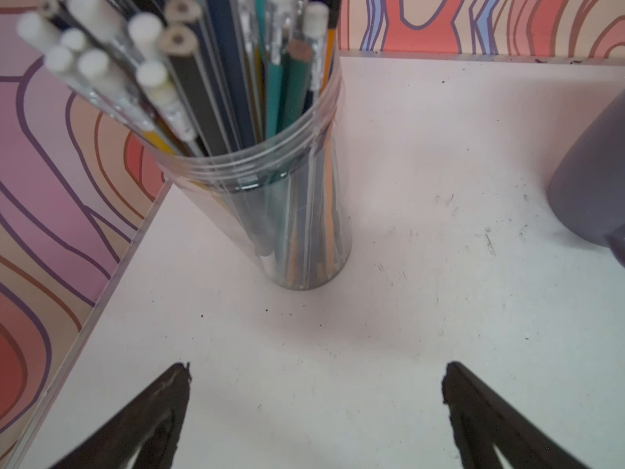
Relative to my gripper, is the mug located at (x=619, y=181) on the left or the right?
right

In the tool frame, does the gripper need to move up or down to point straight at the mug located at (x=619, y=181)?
up

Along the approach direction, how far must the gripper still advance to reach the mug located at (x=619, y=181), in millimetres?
87mm

